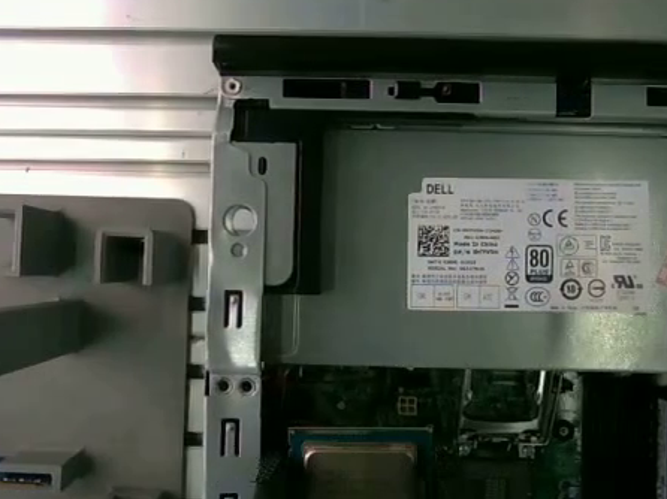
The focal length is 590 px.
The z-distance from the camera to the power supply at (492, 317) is 0.190 metres.
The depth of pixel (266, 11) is 0.352 metres.
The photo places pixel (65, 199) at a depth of 0.346 metres.
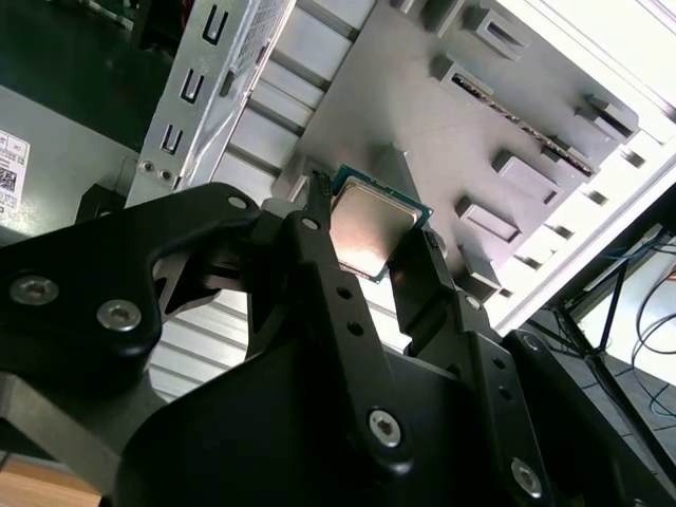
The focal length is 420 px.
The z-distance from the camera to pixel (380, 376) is 0.072 metres.
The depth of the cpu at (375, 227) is 0.151 metres.
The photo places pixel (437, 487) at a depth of 0.065 metres.
